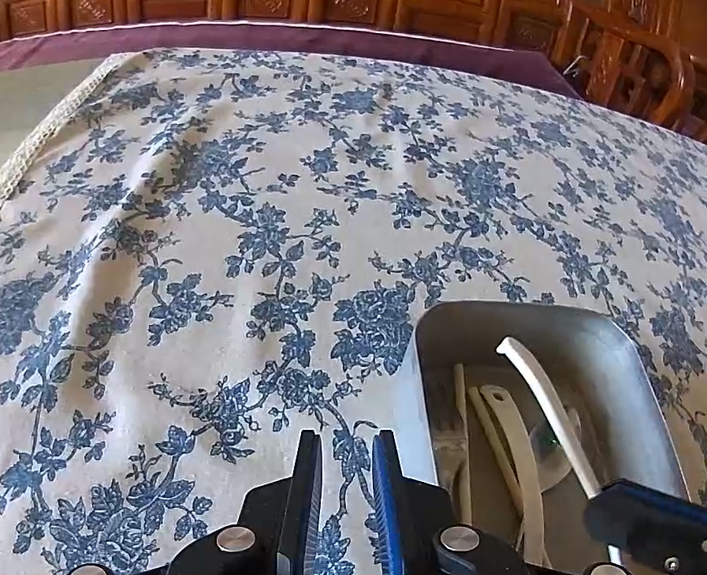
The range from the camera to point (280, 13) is 110.3 cm.
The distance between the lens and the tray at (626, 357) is 22.4 cm.
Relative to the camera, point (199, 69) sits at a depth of 52.8 cm.
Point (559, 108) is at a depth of 59.6 cm.
